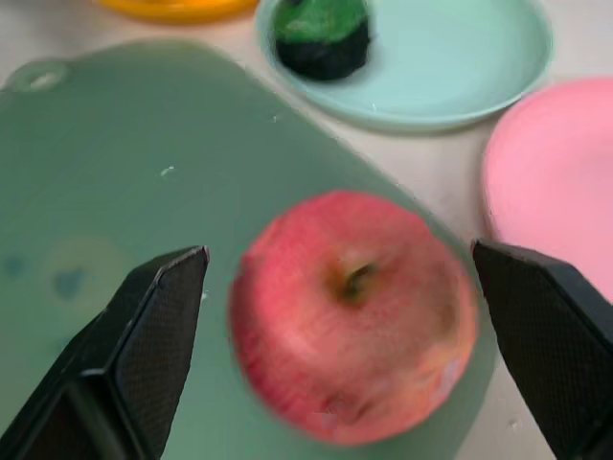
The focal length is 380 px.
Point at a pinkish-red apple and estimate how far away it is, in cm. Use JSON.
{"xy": [354, 306], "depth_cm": 10.6}
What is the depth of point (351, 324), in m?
0.103
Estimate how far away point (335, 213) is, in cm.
12.4
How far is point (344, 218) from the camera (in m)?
0.122
